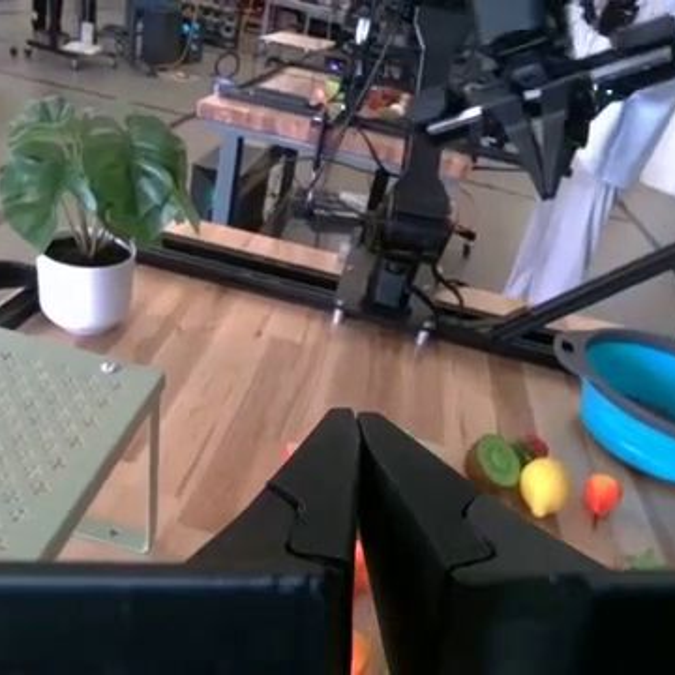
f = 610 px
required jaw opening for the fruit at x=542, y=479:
3.8cm.
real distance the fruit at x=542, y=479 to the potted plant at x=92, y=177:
45.6cm.
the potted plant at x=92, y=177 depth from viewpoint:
49.8cm.
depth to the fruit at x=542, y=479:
51.7cm.
